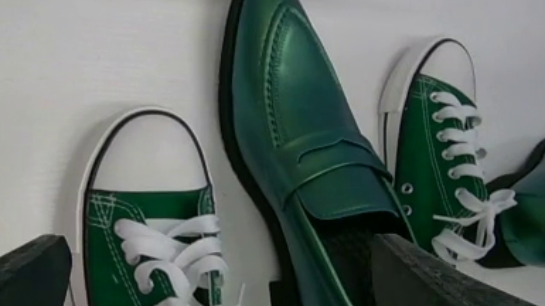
Q1. From the camera's view, if a tape measure were pulled out from the gripper to reach the loafer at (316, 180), which way would it extend, left or right?
(a) left
(b) right
A1. (b) right

Q2. Shifting the gripper to the camera's left: is that moving closer to the loafer?
(a) no
(b) yes
A2. (a) no

